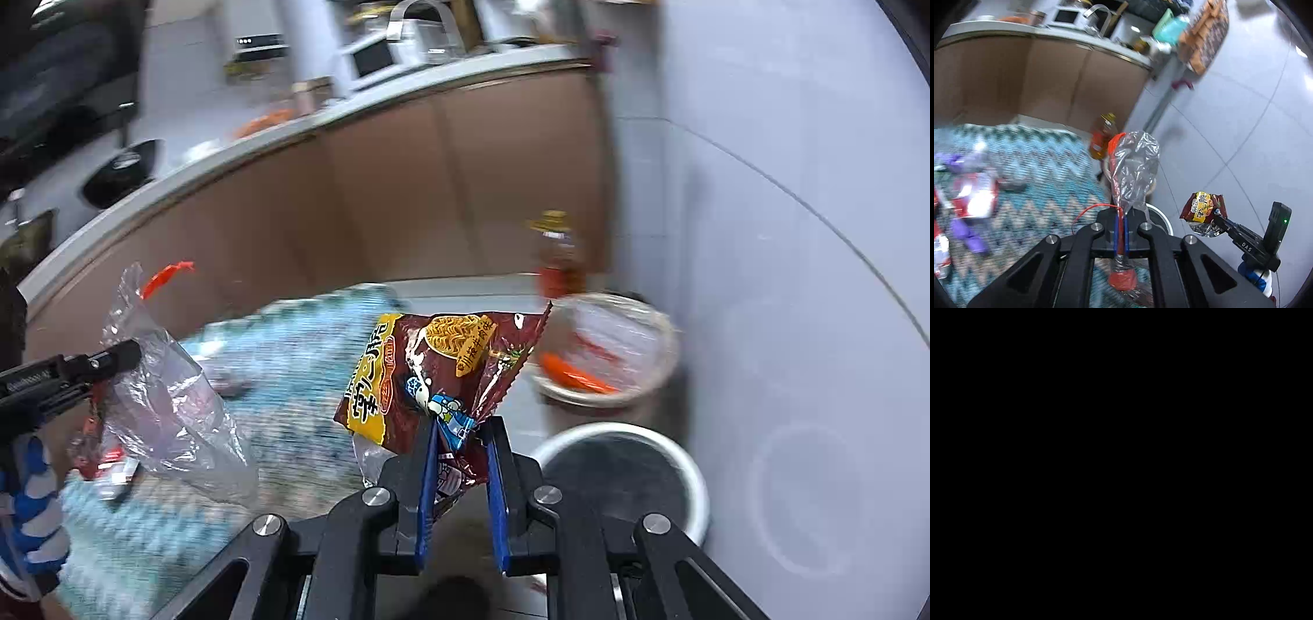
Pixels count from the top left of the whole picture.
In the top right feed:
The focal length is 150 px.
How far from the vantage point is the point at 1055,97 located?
92.3cm

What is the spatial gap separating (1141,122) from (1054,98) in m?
0.663

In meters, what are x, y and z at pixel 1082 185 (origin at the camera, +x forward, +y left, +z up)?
(0.288, 0.080, -0.054)

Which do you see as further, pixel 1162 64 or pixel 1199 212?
pixel 1162 64

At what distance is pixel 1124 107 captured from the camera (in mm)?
1040

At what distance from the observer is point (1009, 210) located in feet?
0.596

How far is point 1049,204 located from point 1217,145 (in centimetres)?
57.7

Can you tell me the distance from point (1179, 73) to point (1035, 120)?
1.084 m

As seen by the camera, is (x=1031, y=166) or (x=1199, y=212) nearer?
(x=1199, y=212)

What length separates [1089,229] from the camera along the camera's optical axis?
0.237ft

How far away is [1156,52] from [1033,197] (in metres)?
0.928

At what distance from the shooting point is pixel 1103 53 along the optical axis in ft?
2.503

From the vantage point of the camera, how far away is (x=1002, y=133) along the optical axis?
282 mm

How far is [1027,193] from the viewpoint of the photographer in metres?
0.223

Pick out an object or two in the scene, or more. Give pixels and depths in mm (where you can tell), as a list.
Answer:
- teal zigzag rug (1040, 171): 273 mm
- crumpled clear plastic bag (1135, 165)

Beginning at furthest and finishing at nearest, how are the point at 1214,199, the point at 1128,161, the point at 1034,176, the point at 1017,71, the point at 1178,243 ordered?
the point at 1017,71
the point at 1034,176
the point at 1214,199
the point at 1128,161
the point at 1178,243

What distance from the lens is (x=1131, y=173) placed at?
0.102 m

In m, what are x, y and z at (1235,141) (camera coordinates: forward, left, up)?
(0.397, -0.404, 0.063)
